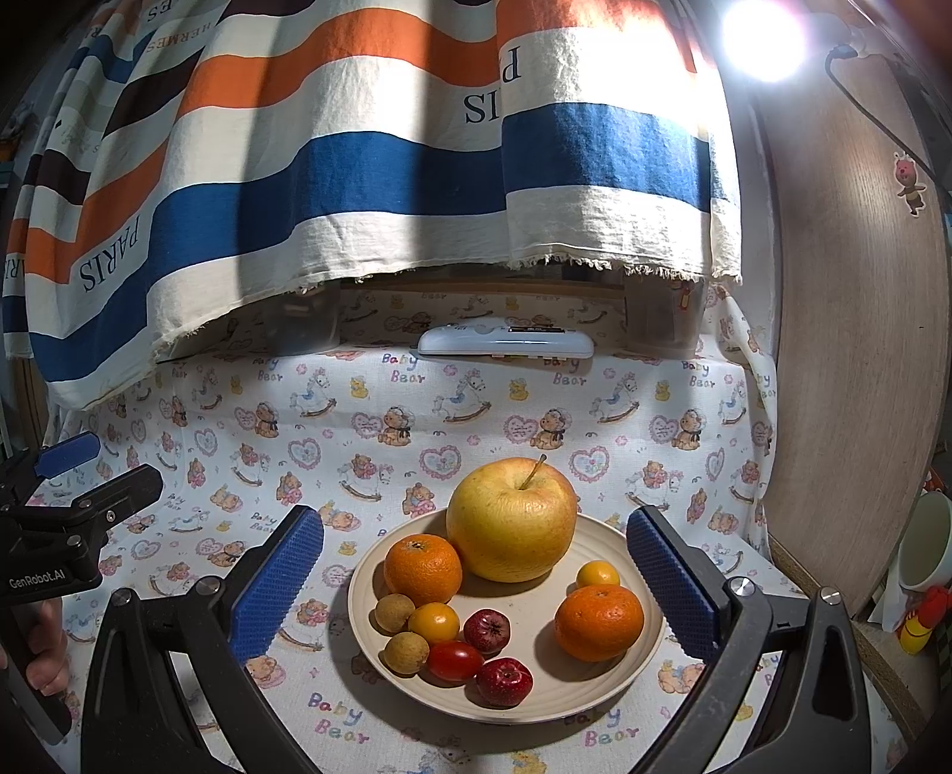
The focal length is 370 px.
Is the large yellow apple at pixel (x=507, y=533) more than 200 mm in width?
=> no
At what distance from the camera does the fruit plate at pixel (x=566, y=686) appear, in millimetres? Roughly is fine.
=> 144 mm
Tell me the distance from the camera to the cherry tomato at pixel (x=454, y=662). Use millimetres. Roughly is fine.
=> 147 mm
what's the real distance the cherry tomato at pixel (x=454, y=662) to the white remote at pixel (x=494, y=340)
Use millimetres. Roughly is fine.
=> 222 mm
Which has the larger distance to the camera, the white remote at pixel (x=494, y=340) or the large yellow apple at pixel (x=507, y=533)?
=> the white remote
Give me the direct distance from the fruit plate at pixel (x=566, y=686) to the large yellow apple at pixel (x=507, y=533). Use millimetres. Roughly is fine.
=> 98 mm
